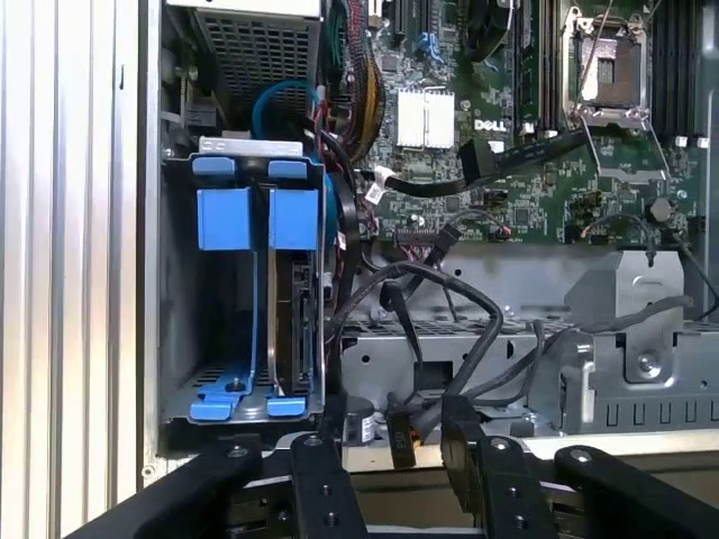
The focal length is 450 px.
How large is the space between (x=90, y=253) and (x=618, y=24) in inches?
17.95

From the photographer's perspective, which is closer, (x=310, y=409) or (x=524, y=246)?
(x=310, y=409)

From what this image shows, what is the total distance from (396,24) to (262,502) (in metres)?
0.332

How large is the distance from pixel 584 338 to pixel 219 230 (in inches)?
7.00

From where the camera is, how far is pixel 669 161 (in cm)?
37.0

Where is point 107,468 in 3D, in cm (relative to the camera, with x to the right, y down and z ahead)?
(-19.0, 14.6, 32.9)

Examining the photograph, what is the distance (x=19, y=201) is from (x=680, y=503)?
1.316 feet

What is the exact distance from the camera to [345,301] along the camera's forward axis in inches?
10.09

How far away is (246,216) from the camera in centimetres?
19.2

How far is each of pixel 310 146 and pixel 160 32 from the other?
95mm

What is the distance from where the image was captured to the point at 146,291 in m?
0.175

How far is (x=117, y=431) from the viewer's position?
0.330m

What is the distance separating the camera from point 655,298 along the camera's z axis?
28.1cm

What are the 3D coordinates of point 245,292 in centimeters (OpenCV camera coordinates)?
(-8.7, 1.4, 33.8)

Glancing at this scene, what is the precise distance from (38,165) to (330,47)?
229 millimetres

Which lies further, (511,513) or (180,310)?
(180,310)

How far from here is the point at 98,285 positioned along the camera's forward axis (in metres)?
0.329

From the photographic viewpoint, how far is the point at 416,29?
339 mm

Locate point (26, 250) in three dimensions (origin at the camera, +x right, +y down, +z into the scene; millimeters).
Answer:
(-243, -17, 320)

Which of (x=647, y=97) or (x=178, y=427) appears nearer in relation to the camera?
(x=178, y=427)

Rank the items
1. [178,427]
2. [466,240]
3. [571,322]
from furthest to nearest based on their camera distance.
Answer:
1. [466,240]
2. [571,322]
3. [178,427]

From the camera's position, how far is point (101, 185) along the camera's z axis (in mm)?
330

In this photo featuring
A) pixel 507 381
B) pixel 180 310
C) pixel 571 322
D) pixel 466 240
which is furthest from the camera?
pixel 466 240
